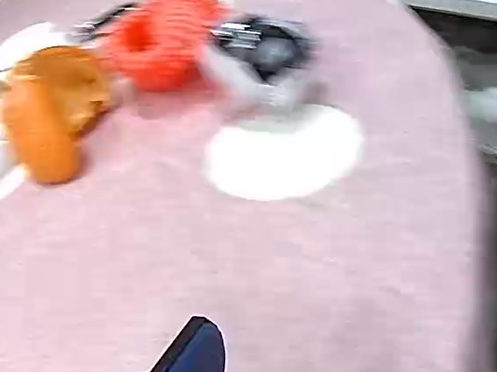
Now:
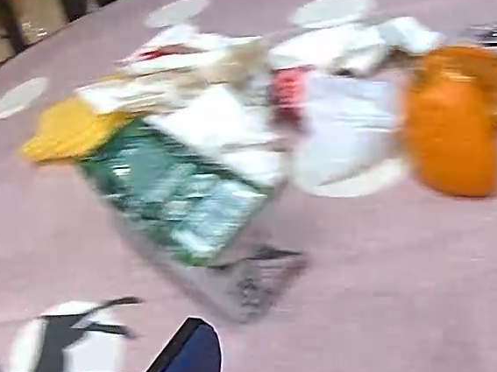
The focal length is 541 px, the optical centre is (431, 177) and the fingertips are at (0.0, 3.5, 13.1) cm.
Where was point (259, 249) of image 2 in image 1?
out of view
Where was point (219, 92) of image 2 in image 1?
out of view
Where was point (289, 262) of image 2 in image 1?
out of view
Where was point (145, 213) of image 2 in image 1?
out of view
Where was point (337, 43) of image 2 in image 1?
out of view
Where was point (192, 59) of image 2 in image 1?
out of view
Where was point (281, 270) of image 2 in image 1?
out of view
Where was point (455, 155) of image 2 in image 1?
[38, 148]
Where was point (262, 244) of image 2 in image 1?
out of view
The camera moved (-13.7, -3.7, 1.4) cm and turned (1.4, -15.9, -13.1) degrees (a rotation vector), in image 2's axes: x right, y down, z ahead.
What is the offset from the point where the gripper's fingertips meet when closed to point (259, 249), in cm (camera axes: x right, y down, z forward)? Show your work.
Same point in image 1: out of view, so can't triangulate
Depth by eye ≈ 21.2 cm
Right of the camera ≈ -7.0 cm
Down from the camera ≈ 2.9 cm
From the fingertips = (right, down, depth) - fingertips = (-7.0, 2.9, 21.2) - (0.0, 3.5, 13.1) = (-7.0, -0.6, 8.1) cm
Is that point where the fingertips would close? no
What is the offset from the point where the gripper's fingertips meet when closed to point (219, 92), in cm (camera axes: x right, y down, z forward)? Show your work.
Same point in image 1: out of view, so can't triangulate
Depth by eye ≈ 29.3 cm
Right of the camera ≈ -12.3 cm
Down from the camera ≈ -4.9 cm
From the fingertips = (right, down, depth) - fingertips = (-12.3, -4.9, 29.3) - (0.0, 3.5, 13.1) = (-12.3, -8.4, 16.2) cm
Is that point where the fingertips would close? no
